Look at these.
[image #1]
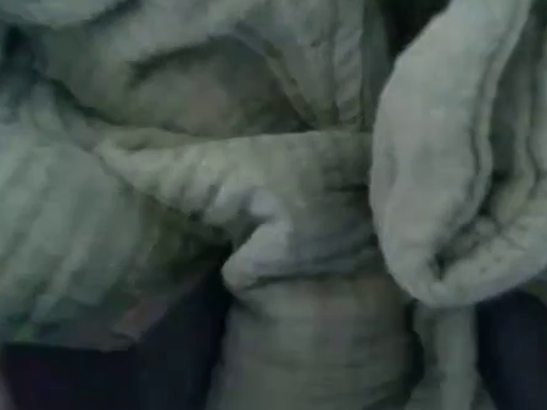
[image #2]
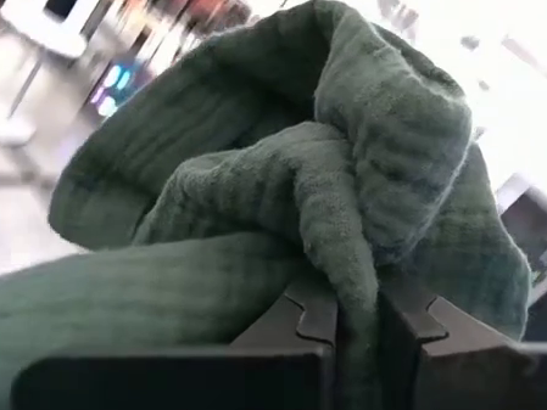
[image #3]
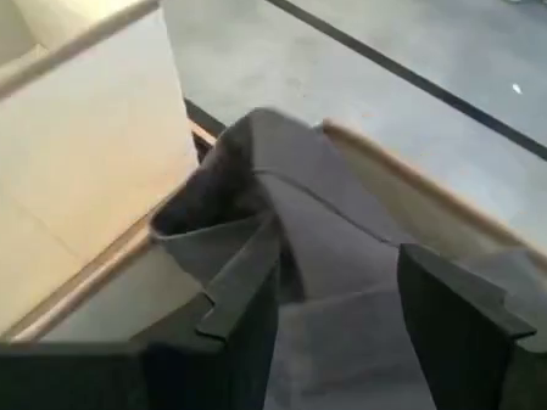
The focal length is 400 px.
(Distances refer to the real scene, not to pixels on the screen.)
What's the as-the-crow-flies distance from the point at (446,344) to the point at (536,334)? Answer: 2.1 centimeters
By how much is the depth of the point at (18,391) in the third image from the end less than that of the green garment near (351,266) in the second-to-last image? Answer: 4.8 centimeters
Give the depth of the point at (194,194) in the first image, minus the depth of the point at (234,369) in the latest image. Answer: 2.0 centimeters
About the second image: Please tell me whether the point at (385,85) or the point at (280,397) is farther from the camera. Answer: the point at (385,85)
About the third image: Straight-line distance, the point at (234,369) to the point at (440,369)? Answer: 4.3 centimeters
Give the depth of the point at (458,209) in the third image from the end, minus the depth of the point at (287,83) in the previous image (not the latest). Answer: -8.6 centimeters
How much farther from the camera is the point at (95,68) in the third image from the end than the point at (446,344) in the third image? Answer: 2.4 centimeters
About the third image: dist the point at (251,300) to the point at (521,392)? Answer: 4.5 centimeters
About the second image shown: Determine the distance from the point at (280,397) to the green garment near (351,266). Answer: 5.4 centimeters
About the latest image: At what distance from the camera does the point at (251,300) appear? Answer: 7.4 centimeters
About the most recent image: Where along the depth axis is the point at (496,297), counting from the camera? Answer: 6.9 centimeters
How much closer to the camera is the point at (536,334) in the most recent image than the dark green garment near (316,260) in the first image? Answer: 2.7 centimeters
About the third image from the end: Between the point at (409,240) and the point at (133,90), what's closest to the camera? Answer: the point at (409,240)
